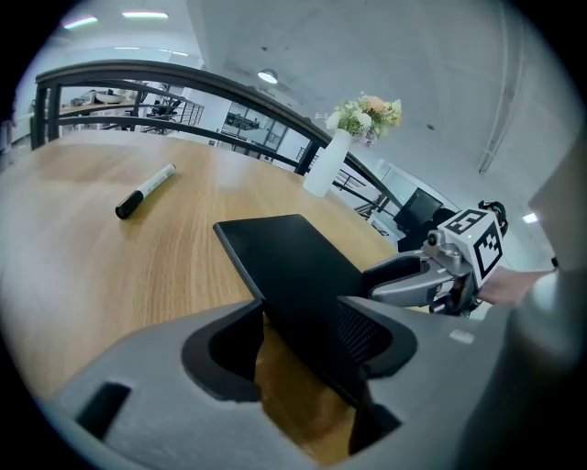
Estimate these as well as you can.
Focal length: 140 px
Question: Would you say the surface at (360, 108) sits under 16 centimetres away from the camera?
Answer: No.

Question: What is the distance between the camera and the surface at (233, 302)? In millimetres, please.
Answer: 101 millimetres.

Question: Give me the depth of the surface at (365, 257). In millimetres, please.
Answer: 291 millimetres.

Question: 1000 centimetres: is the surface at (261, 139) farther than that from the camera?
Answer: No.

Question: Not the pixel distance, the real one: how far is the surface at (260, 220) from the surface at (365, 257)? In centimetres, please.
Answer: 24.6 centimetres.

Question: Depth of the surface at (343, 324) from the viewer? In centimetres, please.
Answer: 8.0 centimetres.

